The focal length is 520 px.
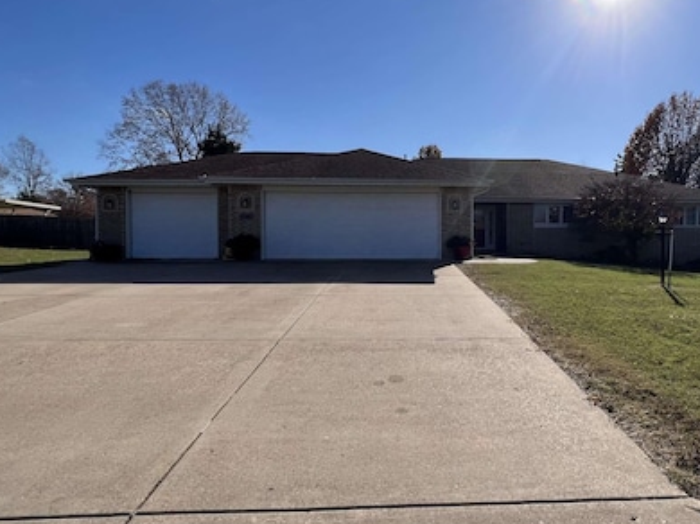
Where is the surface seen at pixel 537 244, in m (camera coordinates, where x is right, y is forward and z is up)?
(8.34, 21.95, 0.75)

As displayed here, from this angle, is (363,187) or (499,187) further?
(499,187)

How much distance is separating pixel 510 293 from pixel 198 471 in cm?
776

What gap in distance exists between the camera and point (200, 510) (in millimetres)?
2981

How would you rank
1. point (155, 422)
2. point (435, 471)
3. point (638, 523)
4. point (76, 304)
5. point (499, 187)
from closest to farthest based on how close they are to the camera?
point (638, 523) → point (435, 471) → point (155, 422) → point (76, 304) → point (499, 187)

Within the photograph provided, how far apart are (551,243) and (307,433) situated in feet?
67.0

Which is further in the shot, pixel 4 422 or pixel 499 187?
pixel 499 187

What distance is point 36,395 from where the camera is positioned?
16.6 ft

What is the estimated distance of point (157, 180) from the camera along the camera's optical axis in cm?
1771

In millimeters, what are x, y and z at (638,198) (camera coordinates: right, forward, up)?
(11643, 19358, 2571)

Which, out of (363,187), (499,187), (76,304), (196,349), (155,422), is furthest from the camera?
(499,187)

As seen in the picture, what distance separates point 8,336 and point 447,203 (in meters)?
12.3

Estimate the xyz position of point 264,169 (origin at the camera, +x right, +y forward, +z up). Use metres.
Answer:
(-2.59, 17.18, 2.97)

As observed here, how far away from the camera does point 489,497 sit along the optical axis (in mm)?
2875

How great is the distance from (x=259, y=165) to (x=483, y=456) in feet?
54.5

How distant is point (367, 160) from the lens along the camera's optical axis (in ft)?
59.0

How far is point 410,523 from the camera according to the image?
107 inches

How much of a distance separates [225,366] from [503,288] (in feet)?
22.3

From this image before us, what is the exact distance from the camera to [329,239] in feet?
55.6

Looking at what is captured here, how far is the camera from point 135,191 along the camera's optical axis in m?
18.2

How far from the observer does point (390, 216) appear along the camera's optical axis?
1671 centimetres

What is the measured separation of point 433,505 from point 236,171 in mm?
16583
